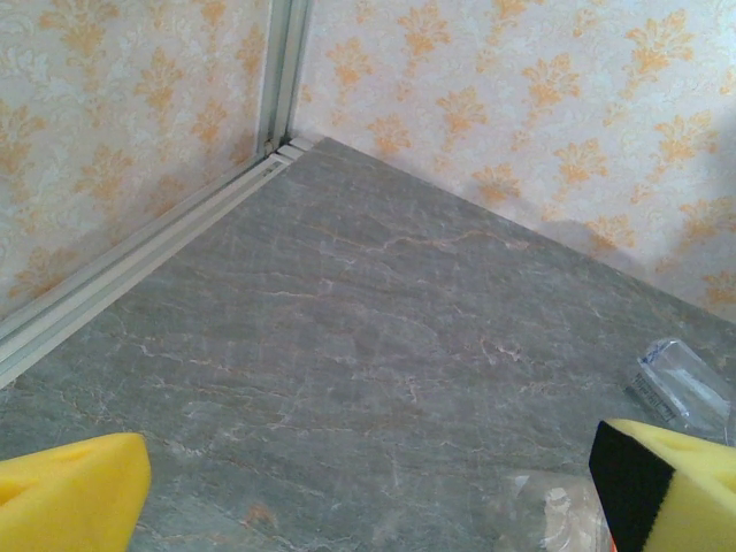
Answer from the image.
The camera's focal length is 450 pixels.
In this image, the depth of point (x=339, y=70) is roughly 21.1 in.
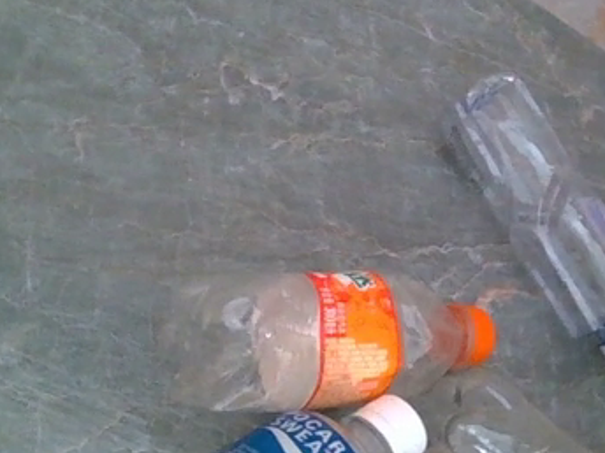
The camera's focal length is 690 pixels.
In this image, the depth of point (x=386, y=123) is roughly 16.1 in.
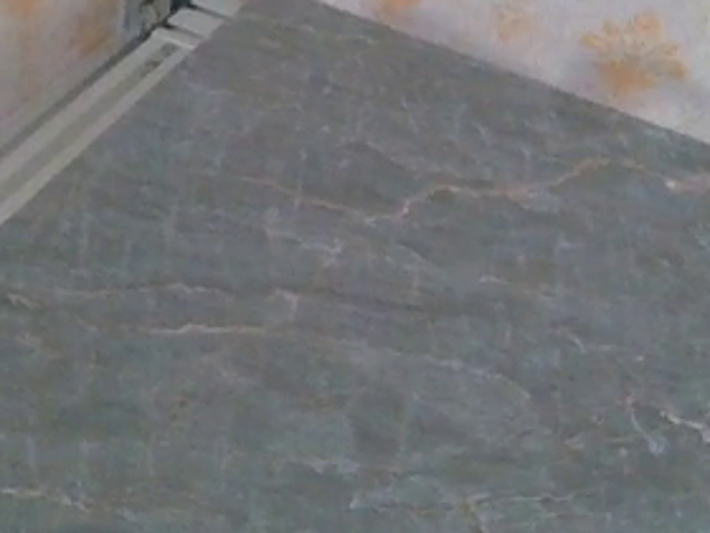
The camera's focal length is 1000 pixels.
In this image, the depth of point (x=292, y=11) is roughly 23.2 in.
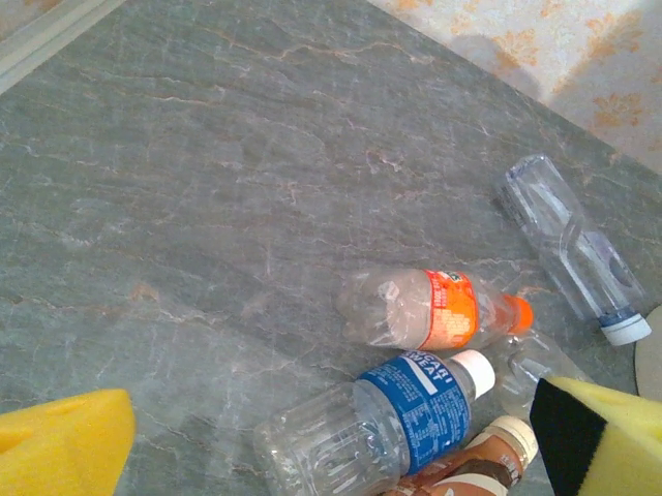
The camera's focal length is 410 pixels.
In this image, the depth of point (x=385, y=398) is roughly 9.1 in.
